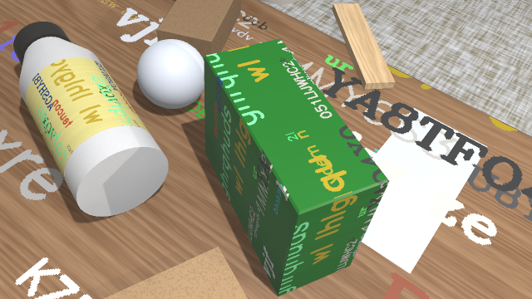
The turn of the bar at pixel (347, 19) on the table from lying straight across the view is 81°.
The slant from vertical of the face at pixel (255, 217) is 0°.
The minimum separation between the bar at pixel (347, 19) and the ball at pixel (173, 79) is 10.3 centimeters.
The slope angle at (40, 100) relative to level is 49°.
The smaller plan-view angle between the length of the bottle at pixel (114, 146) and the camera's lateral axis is 56°.
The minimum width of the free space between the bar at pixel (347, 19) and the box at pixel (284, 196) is 7.7 centimeters.
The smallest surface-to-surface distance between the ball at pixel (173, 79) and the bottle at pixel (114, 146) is 1.3 centimeters.
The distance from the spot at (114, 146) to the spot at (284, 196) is 8.3 centimeters.
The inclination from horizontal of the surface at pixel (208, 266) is 0°.
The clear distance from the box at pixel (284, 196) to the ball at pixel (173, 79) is 2.7 centimeters.
